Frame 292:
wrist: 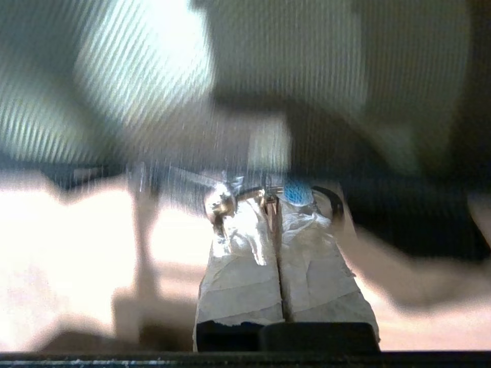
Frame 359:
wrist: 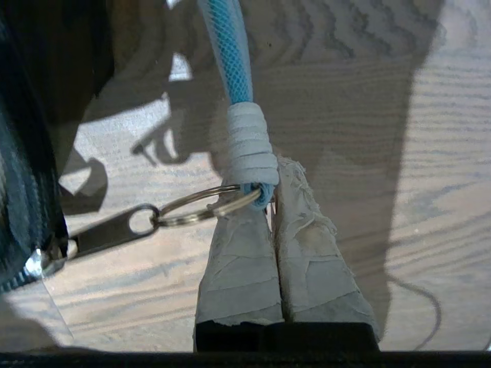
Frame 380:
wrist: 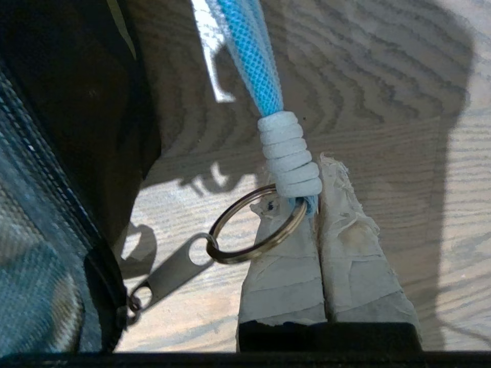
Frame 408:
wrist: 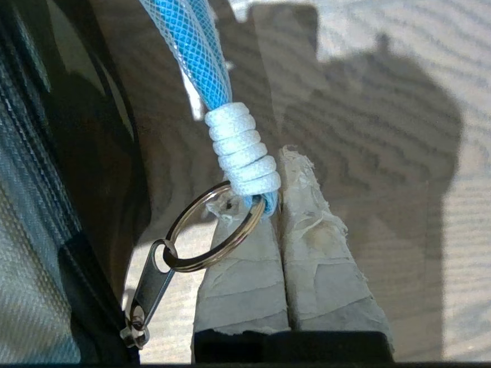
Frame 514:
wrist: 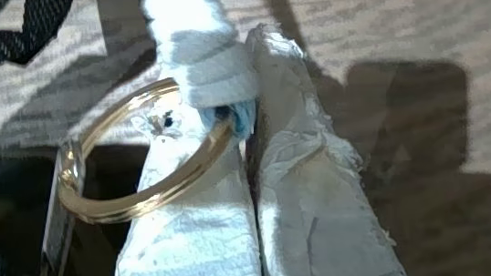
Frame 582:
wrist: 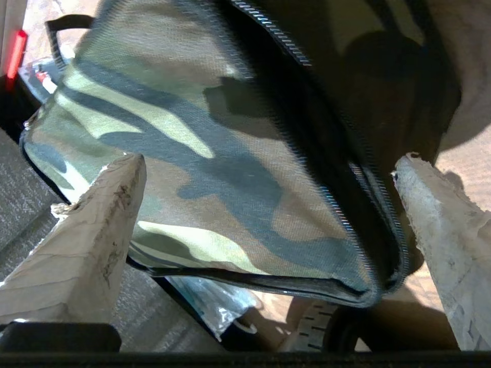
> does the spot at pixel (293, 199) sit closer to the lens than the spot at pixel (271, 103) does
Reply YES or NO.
NO
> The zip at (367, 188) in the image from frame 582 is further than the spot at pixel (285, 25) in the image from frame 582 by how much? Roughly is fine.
3 cm
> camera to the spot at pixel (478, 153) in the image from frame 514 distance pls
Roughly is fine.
26 cm
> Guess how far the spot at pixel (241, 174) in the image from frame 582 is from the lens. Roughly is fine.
17 cm
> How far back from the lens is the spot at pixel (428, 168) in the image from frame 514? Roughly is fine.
26 cm
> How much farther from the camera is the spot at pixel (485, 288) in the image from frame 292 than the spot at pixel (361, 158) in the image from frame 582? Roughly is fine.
10 cm
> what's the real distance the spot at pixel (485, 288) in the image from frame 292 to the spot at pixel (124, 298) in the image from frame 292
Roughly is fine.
33 cm
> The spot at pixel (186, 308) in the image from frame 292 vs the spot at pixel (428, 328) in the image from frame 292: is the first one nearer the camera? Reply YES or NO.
NO
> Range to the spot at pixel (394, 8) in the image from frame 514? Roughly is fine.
26 cm
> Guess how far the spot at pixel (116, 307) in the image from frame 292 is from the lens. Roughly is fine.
35 cm
